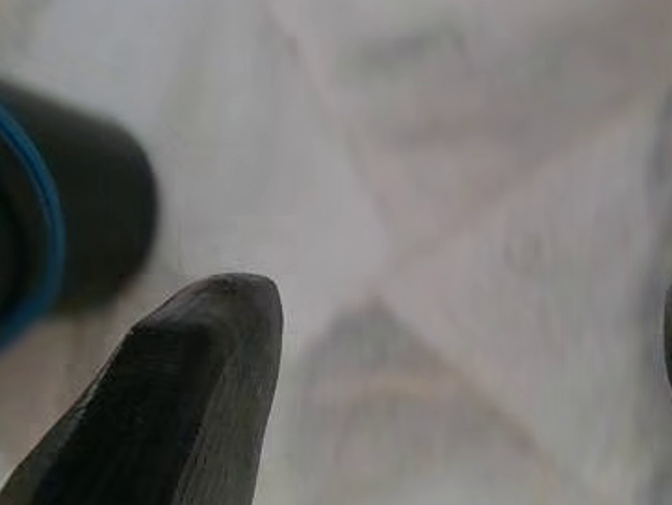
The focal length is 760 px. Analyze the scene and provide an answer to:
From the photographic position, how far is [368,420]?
0.717 metres

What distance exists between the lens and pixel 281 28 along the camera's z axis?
2.475 ft

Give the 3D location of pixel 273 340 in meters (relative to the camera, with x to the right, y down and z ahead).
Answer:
(-0.008, 0.012, 0.102)

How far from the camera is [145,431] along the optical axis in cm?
6.4

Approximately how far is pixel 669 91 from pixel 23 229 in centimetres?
52.4

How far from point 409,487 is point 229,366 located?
0.665 metres

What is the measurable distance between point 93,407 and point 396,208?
64.0cm

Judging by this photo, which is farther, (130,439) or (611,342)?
(611,342)

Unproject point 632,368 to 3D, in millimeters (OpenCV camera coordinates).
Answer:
(249, 98, 611)

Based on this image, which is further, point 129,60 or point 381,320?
point 129,60

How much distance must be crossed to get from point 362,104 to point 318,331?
8.74 inches

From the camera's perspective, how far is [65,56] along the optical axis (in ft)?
2.928

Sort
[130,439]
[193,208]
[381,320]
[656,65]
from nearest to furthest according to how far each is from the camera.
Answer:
[130,439] → [656,65] → [381,320] → [193,208]

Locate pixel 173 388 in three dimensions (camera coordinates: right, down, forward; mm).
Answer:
(-14, 12, 68)

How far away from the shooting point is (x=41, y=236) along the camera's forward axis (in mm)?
618

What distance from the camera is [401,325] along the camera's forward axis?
2.296ft

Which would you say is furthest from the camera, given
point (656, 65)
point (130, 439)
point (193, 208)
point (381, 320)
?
point (193, 208)

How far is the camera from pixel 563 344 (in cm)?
63.5

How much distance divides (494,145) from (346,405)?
0.283m

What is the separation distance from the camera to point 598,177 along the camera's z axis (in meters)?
0.622

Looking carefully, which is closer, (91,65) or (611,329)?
(611,329)

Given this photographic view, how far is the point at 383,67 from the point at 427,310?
0.232 meters

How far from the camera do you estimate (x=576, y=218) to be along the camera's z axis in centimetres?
63.0
